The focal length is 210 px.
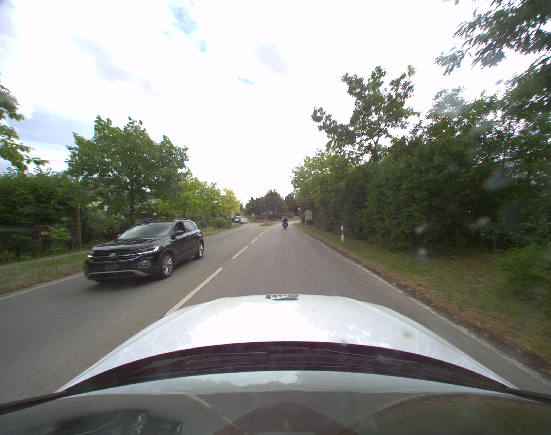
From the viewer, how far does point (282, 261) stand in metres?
6.92

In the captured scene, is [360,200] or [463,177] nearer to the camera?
[463,177]

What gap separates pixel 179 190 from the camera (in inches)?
552

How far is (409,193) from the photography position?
23.3ft

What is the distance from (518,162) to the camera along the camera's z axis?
21.5 feet

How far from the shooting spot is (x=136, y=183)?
13.0 meters

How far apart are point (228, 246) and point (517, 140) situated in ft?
39.1

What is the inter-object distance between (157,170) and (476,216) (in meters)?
15.2

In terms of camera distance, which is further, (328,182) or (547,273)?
(328,182)

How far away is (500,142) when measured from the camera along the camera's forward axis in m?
6.67

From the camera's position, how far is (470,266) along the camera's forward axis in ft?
18.7

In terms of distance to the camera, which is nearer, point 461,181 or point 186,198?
point 461,181

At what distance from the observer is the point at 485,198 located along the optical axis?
6855mm

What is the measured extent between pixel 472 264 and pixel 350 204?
7348 millimetres

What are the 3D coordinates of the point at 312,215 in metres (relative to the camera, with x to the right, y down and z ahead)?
(5.22, -0.13, 32.62)

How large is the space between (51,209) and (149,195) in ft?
21.4

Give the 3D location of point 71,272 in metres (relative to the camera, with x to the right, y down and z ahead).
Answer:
(-6.48, 1.72, 6.42)

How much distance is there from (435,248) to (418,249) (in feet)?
1.67

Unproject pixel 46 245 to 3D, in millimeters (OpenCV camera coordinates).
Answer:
(-14677, 1802, 13013)

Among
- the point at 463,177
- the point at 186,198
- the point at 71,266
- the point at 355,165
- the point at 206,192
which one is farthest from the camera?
the point at 206,192

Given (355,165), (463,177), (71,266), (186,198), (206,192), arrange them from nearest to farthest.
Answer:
(463,177)
(71,266)
(355,165)
(186,198)
(206,192)

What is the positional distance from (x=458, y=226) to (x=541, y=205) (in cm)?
192

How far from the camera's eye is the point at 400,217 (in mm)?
7773
